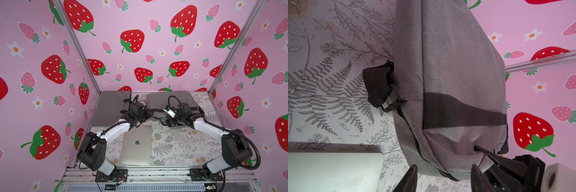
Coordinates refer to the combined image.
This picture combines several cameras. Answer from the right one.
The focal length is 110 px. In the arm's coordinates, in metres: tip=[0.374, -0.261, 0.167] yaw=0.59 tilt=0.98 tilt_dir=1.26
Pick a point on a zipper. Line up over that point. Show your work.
Zipper: pixel (410, 129)
Spot straight below the gripper: (423, 158)
Error right in the image ≈ -0.005 m
Error up in the image ≈ 0.027 m
Image right, in the arm's axes = (cos(yaw), sin(yaw)) = (cos(0.59), sin(0.59)) = (0.831, 0.556)
Image up, in the arm's axes = (-sin(yaw), cos(yaw)) = (-0.556, 0.831)
Move = error right × image right + error up × image up = -0.005 × (0.831, 0.556) + 0.027 × (-0.556, 0.831) = (-0.019, 0.020) m
Target = tip + move = (0.374, -0.261) + (-0.019, 0.020) = (0.355, -0.241) m
Distance to move = √((-0.019)² + 0.020²) = 0.028 m
Lined up before the move (within 0.02 m)? 0.028 ≥ 0.02, so no
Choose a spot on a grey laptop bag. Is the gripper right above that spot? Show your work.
Grey laptop bag: pixel (453, 60)
Spot straight below the gripper: (423, 158)
Error right in the image ≈ 0.060 m
Error up in the image ≈ 0.116 m
Image right, in the arm's axes = (cos(yaw), sin(yaw)) = (cos(0.59), sin(0.59)) = (0.831, 0.556)
Image up, in the arm's axes = (-sin(yaw), cos(yaw)) = (-0.556, 0.831)
Move = error right × image right + error up × image up = 0.060 × (0.831, 0.556) + 0.116 × (-0.556, 0.831) = (-0.015, 0.130) m
Target = tip + move = (0.374, -0.261) + (-0.015, 0.130) = (0.359, -0.131) m
Distance to move = √((-0.015)² + 0.130²) = 0.131 m
Lined up (within 0.02 m)? 0.131 ≥ 0.02, so no
